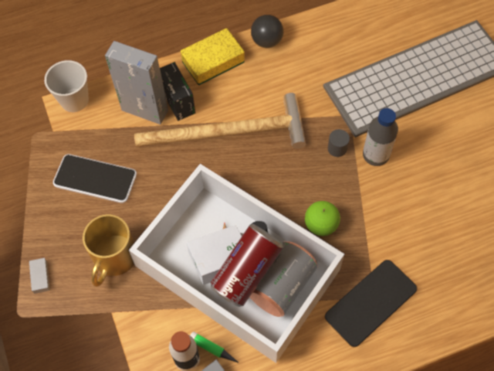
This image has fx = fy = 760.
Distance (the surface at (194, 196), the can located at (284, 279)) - 0.25 metres
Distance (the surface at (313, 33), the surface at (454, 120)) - 0.34 metres
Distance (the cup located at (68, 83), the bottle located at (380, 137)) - 0.62 metres
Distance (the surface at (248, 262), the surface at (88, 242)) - 0.29 metres
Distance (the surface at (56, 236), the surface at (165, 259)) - 0.20 metres
